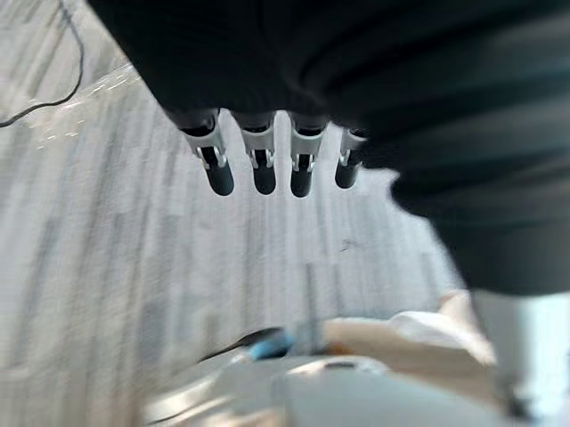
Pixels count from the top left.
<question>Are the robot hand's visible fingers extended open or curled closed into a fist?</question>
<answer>The visible fingers are extended, so the hand looks open.</answer>
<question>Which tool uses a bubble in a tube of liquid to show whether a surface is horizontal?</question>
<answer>A spirit level uses a bubble in liquid to show whether a surface is horizontal.</answer>
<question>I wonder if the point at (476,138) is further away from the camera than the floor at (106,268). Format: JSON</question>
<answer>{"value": false}</answer>
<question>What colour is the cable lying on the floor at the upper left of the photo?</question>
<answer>The cable is black.</answer>
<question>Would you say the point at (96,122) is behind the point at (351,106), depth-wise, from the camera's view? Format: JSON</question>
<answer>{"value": true}</answer>
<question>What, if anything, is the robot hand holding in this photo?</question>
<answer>The robot hand doesn't appear to be holding anything.</answer>
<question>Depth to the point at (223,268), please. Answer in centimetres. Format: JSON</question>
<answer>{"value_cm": 59}</answer>
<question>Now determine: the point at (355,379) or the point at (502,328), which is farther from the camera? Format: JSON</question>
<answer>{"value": "point at (355,379)"}</answer>
